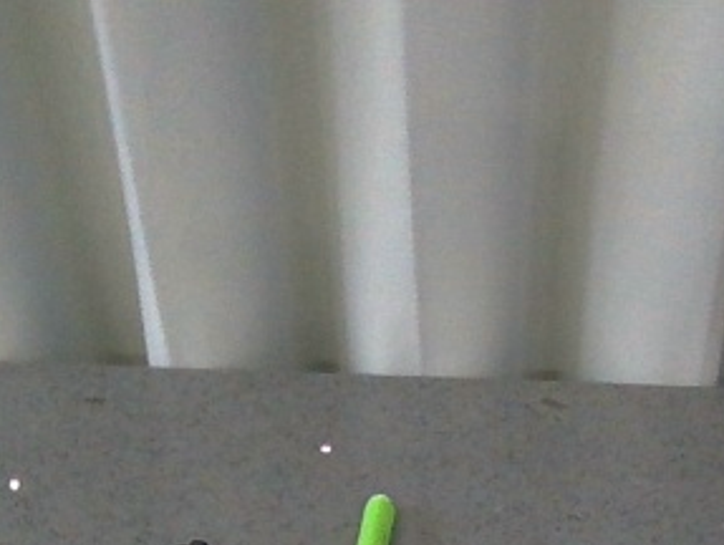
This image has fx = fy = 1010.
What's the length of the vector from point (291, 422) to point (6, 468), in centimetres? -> Measured in 3D, the distance from point (291, 422) to point (6, 468) is 15.7 cm.
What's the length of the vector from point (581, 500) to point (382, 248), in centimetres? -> Measured in 3D, the distance from point (581, 500) to point (382, 248) is 19.0 cm.
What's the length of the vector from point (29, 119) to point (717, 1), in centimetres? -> Measured in 3D, the distance from point (29, 119) to point (717, 1) is 39.7 cm.
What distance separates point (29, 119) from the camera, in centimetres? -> The camera's distance to point (29, 119) comes out to 63.5 cm.
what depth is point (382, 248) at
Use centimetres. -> From where the picture was taken, point (382, 248) is about 60.8 cm away.
